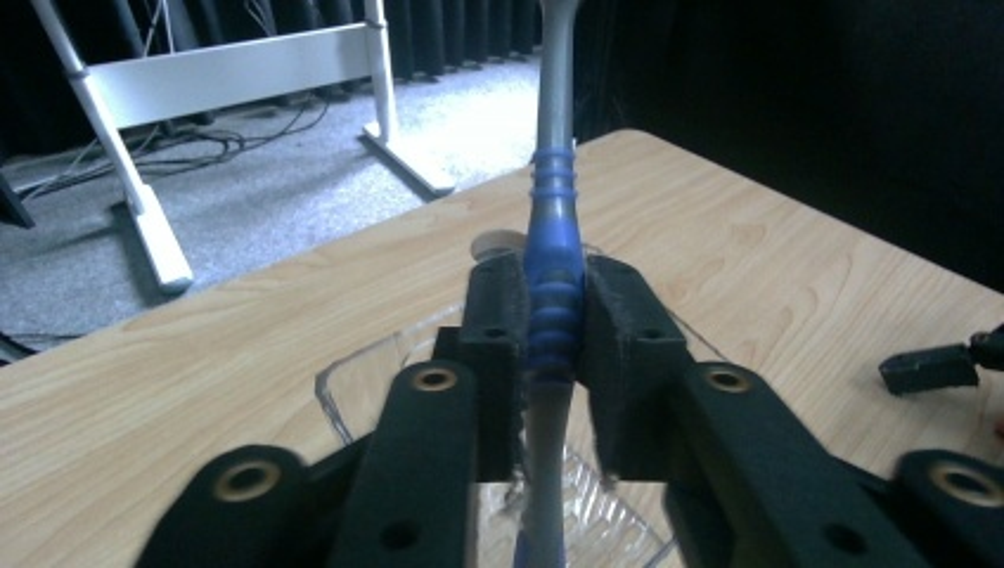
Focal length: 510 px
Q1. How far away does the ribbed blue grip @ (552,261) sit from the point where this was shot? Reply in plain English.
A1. The ribbed blue grip @ (552,261) sits 10.2 centimeters from the camera.

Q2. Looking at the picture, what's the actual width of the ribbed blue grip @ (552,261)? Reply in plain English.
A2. The width across the ribbed blue grip @ (552,261) works out to 1.2 centimeters.

